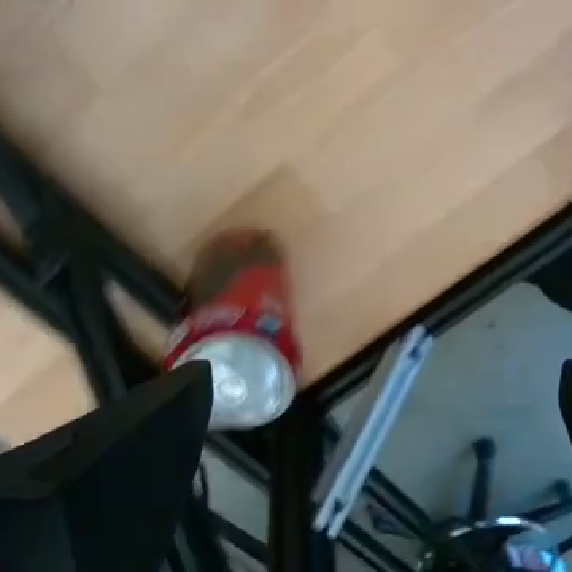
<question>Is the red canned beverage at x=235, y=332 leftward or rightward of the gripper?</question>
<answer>Left, as far as I can tell.</answer>
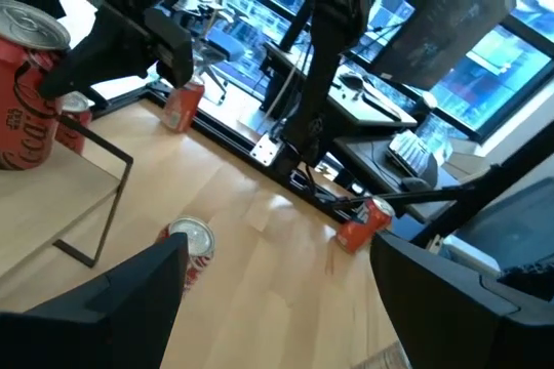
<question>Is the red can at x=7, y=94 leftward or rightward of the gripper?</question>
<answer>Left, as far as I can tell.</answer>
